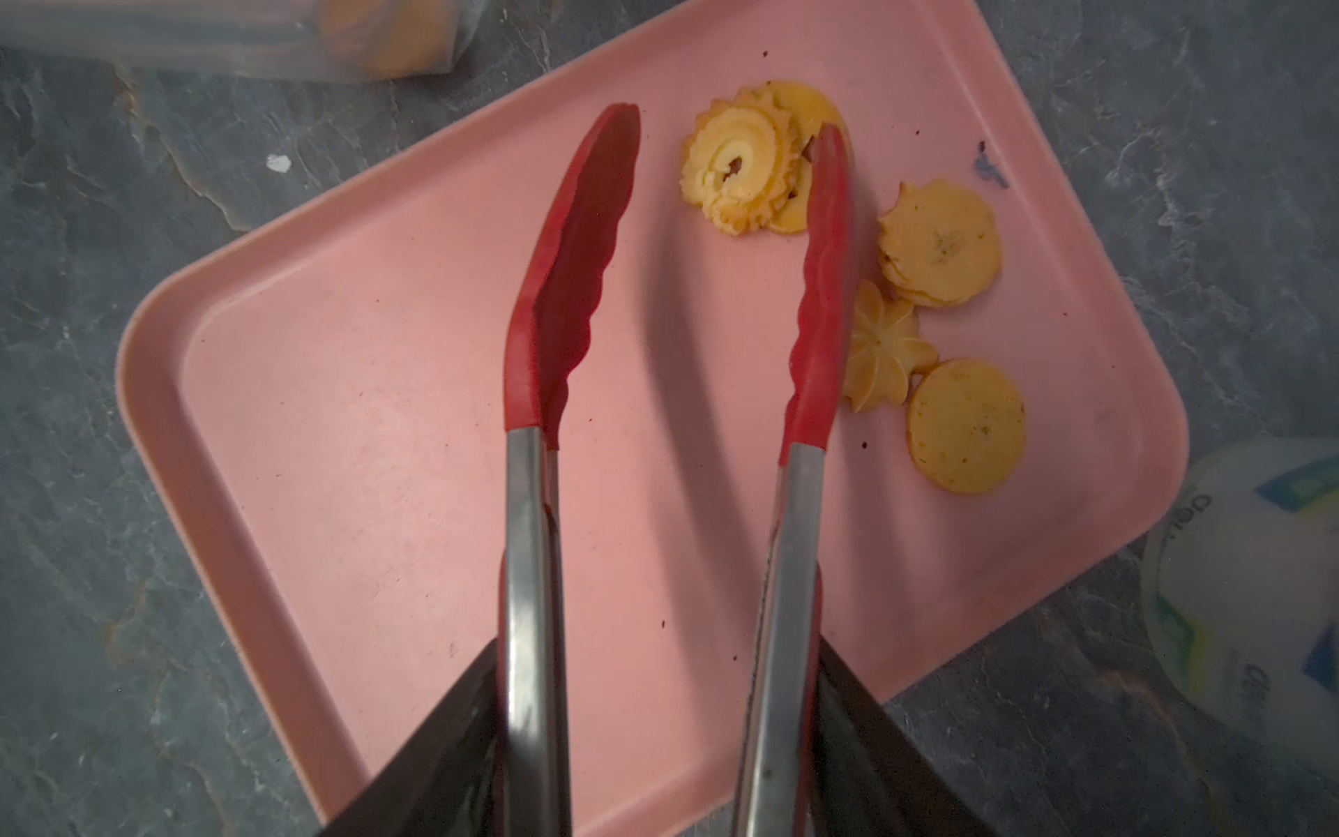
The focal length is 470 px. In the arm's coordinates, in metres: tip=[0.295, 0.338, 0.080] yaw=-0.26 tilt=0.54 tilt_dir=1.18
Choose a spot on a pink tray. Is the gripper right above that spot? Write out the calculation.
Pink tray: at (309, 381)
Where the gripper would land: (646, 579)
Gap right in the picture ≈ -0.115 m
Gap up in the picture ≈ 0.062 m
Picture right, in the arm's axes = (cos(yaw), sin(yaw)) = (cos(-0.26), sin(-0.26)) = (0.966, -0.257)
Picture up, in the arm's axes = (-sin(yaw), cos(yaw)) = (0.257, 0.966)
Move = gap right · picture right + gap up · picture up = -0.115 · (0.966, -0.257) + 0.062 · (0.257, 0.966) = (-0.095, 0.089) m
Goal = tip + move = (0.295, 0.338) + (-0.095, 0.089) = (0.200, 0.427) m
Length of the move = √((-0.095)² + 0.089²) = 0.130 m
Lined up (within 0.02 m)? 0.130 ≥ 0.02, so no
